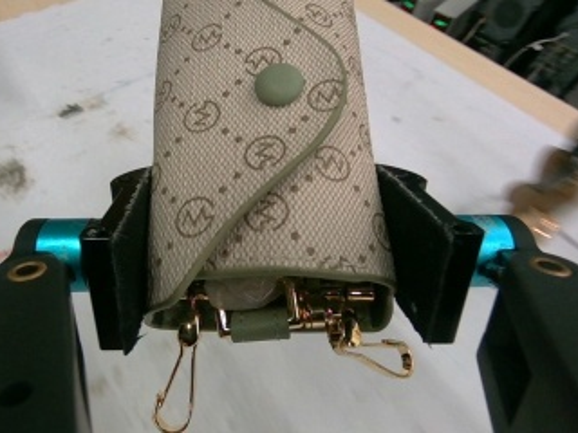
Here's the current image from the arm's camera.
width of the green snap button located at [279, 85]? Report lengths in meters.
It's about 0.011m across.
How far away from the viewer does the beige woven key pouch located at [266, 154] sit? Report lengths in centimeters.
Roughly 8.5cm from the viewpoint.
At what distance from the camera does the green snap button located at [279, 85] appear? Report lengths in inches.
3.4in, roughly.
